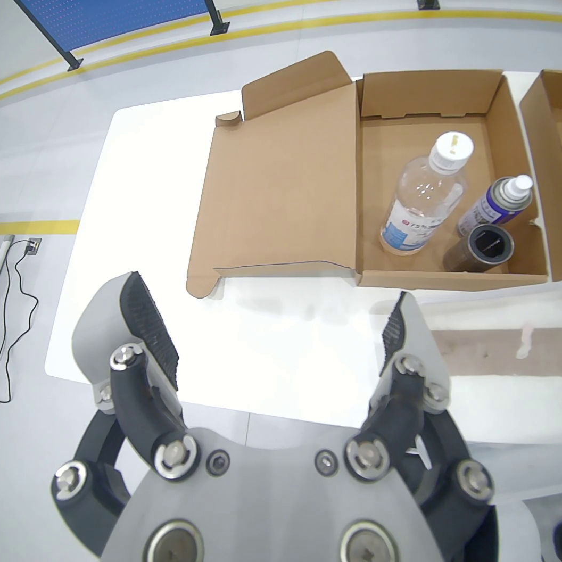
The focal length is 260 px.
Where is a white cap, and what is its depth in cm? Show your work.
Pixel: (452, 152)
Endpoints: (440, 172), (462, 133)
Span in pixels = √((462 − 440)² + (172 − 133)²) = 45 px
Actual span ≈ 3.5 cm
Depth = focal length × actual span / span in pixels = 260 × 3.5 / 45 = 20.2 cm
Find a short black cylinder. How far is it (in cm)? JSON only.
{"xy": [482, 248], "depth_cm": 29.9}
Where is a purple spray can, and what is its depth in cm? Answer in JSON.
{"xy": [494, 206], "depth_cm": 27.9}
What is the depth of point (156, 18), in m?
1.79
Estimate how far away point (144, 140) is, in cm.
53.0
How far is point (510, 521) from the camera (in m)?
0.66
